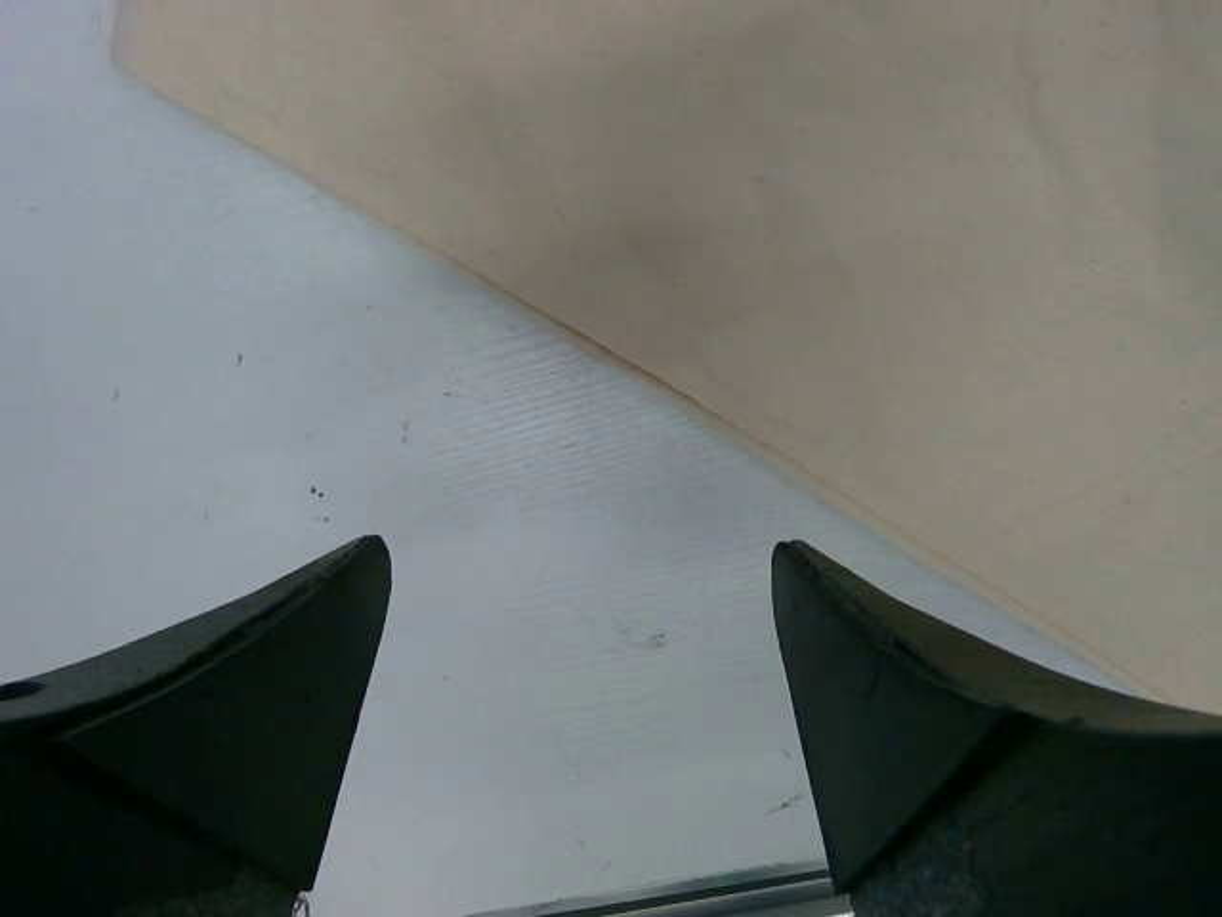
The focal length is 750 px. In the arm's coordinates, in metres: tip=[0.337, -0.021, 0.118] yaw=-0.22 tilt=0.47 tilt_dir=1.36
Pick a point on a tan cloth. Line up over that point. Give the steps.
Tan cloth: at (909, 237)
Where the gripper would land: (598, 395)
Gap right in the picture ~ 0.091 m
Gap up in the picture ~ 0.049 m
Picture right, in the arm's axes = (cos(yaw), sin(yaw)) = (cos(-0.22), sin(-0.22)) = (0.976, -0.218)
Picture up, in the arm's axes = (-sin(yaw), cos(yaw)) = (0.218, 0.976)
Move = gap right * picture right + gap up * picture up = 0.091 * (0.976, -0.218) + 0.049 * (0.218, 0.976) = (0.099, 0.028) m
New position = tip + move = (0.337, -0.021) + (0.099, 0.028) = (0.436, 0.007) m
Length of the move = sqrt(0.099**2 + 0.028**2) = 0.103 m
Lined up before the move (within 0.02 m)? 0.103 >= 0.02, so no
